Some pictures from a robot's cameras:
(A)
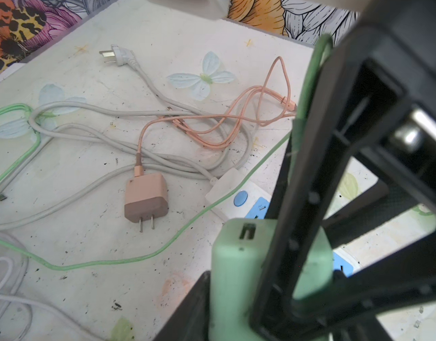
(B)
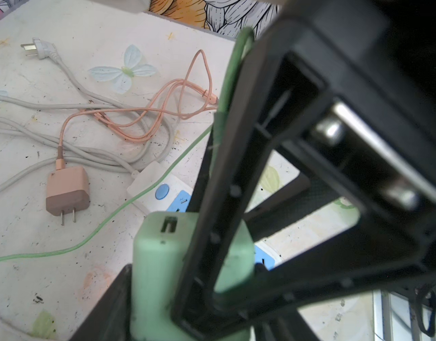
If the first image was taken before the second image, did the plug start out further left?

No.

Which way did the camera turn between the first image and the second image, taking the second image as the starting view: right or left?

Left.

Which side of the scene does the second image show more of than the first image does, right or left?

Right.

